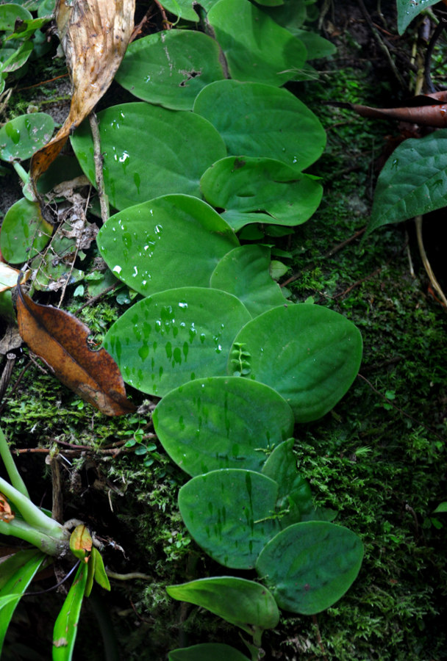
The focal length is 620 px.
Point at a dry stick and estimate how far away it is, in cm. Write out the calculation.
Pixel: (98, 165)
Endpoints: (93, 112), (104, 221)
Size in pixels = √((104 − 93)² + (221 − 112)²) = 110 px
Physical size ≈ 6.9 cm
Depth = focal length × physical size / size in pixels = 620 × 6.9 / 110 = 38.9 cm
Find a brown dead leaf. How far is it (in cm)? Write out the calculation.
Pixel: (73, 355)
Endpoints: (17, 298), (127, 413)
Size in pixels = √((127 − 17)² + (413 − 298)²) = 159 px
Physical size ≈ 9.1 cm
Depth = focal length × physical size / size in pixels = 620 × 9.1 / 159 = 35.5 cm
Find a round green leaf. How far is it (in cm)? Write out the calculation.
Pixel: (149, 151)
Endpoints: (76, 153), (224, 150)
Size in pixels = √((224 − 76)² + (153 − 150)²) = 148 px
Physical size ≈ 9.6 cm
Depth = focal length × physical size / size in pixels = 620 × 9.6 / 148 = 40.2 cm
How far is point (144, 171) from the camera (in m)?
0.399
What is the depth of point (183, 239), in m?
0.381
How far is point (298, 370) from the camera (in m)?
0.351
